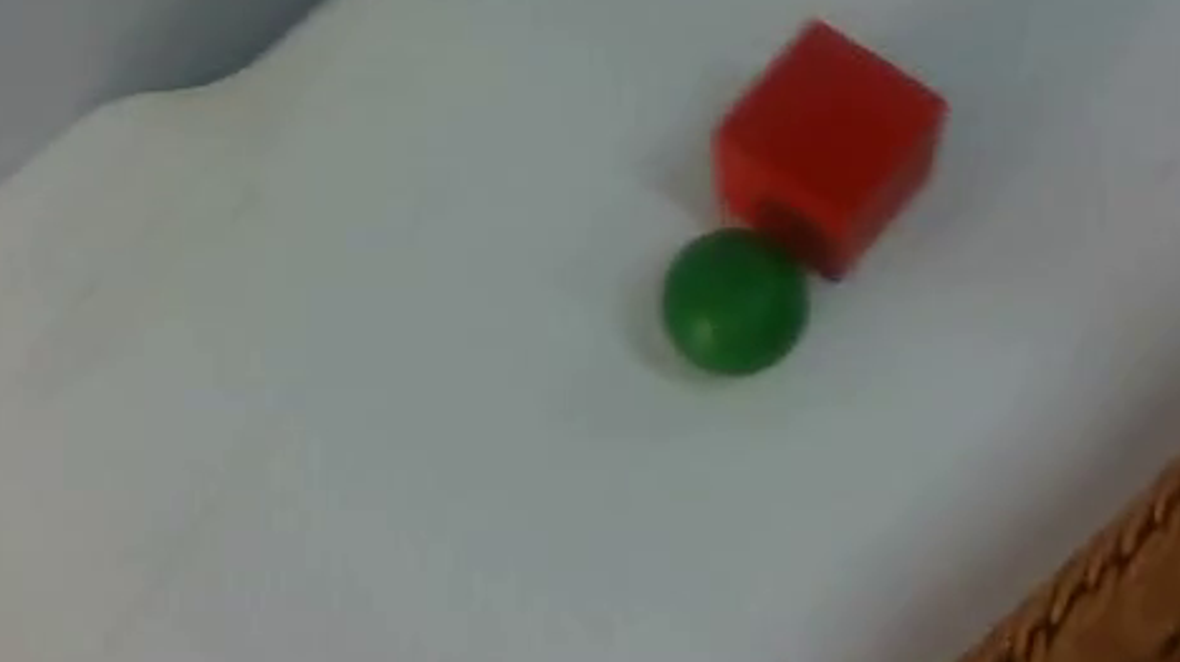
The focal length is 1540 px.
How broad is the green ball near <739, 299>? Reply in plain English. Probably around 4.3 centimeters.
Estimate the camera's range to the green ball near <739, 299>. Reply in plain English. It's about 44.7 centimeters away.
